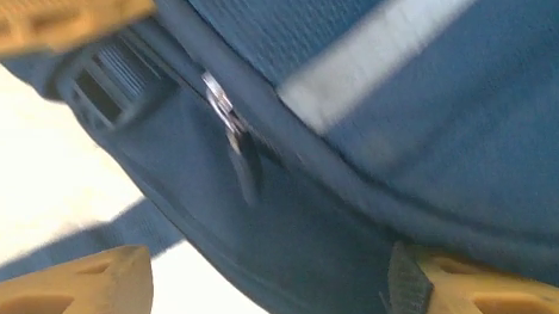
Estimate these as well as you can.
From the camera's view, is it false that the buckle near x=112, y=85 is to the left of the gripper? Answer: No.
Would telling the robot to swing its gripper rightward in the camera frame send it toward it or away from it, with respect to the buckle? Answer: Away from it.
